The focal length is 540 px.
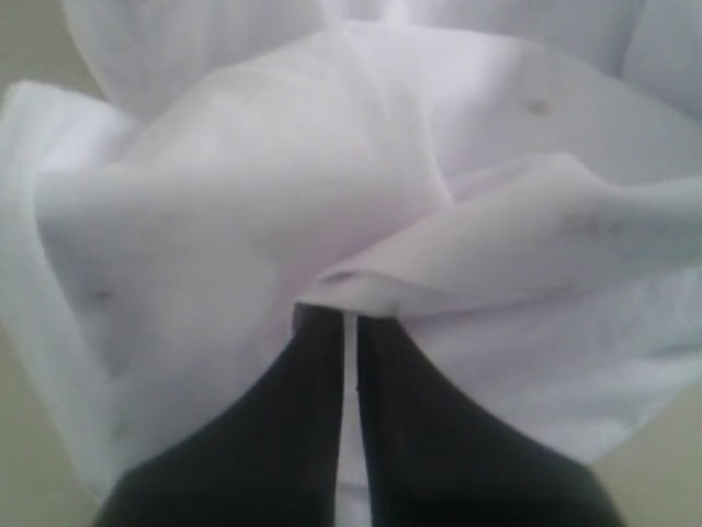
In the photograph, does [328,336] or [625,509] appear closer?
[328,336]

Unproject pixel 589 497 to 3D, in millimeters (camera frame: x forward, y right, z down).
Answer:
(53, 23, 25)

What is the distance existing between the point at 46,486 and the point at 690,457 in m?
0.20

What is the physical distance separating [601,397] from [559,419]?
0.01 m

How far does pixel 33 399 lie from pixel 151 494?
0.14 metres

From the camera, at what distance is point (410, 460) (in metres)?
0.06

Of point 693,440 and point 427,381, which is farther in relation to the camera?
point 693,440

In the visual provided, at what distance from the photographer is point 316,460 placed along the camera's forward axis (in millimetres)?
67

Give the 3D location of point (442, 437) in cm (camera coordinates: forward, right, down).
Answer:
(6.8, 1.2, 2.5)

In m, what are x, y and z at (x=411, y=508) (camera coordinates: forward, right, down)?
(0.050, 0.006, 0.025)

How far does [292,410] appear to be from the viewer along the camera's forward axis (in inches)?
2.97

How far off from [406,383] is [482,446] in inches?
0.78

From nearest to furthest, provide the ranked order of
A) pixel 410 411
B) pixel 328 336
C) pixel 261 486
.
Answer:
pixel 261 486, pixel 410 411, pixel 328 336

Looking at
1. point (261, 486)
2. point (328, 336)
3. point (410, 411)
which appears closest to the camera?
point (261, 486)

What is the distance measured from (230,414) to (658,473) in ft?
0.54

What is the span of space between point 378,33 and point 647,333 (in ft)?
0.39

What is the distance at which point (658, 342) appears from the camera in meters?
0.16

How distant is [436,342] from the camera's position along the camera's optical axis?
148mm

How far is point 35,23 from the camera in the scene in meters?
0.16

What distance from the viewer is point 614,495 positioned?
0.576 feet

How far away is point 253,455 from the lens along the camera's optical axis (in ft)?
0.20

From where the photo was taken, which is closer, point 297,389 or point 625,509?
point 297,389

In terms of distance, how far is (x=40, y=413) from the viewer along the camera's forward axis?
0.532ft
